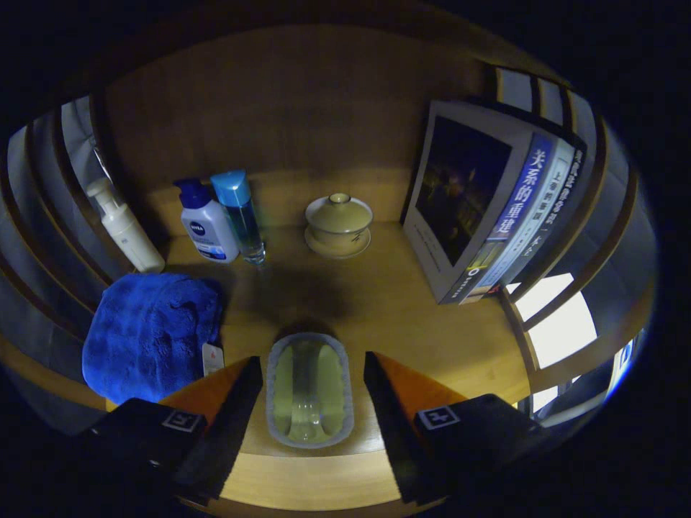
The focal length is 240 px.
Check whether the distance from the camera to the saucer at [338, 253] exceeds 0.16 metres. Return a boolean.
true
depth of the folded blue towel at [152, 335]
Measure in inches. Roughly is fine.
6 inches
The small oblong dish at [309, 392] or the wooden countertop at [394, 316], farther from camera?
the wooden countertop
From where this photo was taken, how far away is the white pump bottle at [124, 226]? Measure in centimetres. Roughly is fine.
20 centimetres
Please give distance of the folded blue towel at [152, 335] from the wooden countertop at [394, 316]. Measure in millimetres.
257 millimetres
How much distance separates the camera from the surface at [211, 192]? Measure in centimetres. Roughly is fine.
24 centimetres
